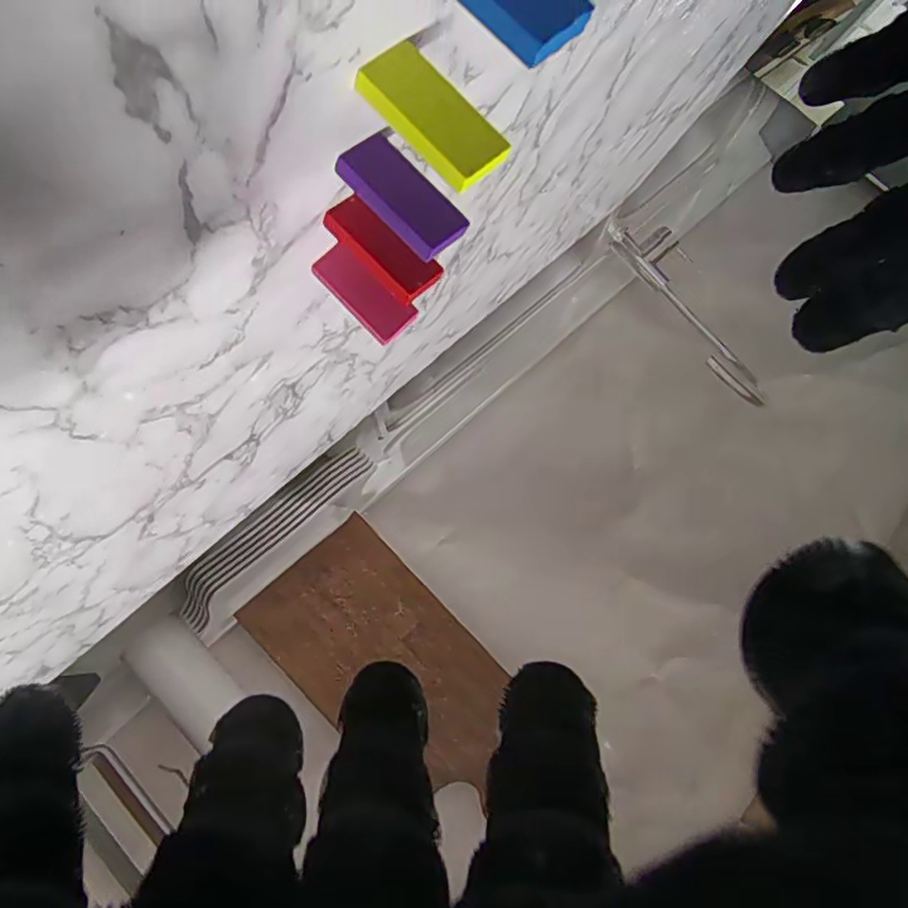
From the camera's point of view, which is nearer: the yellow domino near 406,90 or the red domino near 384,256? The yellow domino
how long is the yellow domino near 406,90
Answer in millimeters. 45 mm
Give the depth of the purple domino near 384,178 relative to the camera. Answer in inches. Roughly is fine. 9 in
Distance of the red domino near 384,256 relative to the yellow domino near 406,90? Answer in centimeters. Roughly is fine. 6 cm
